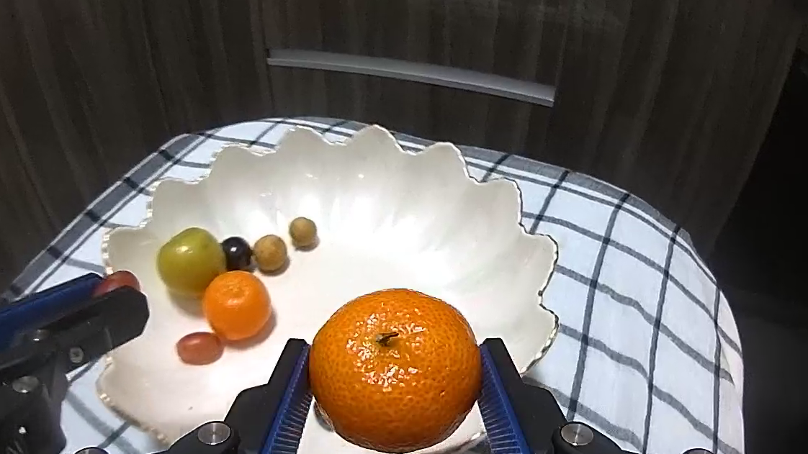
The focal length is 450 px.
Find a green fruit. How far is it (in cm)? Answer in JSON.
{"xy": [189, 261], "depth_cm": 26.3}
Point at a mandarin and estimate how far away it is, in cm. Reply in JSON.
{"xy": [393, 365], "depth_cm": 9.9}
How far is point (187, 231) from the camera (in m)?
0.274
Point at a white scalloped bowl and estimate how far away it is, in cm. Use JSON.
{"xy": [397, 216], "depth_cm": 34.6}
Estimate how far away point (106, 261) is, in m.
0.243
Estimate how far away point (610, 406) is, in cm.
23.5
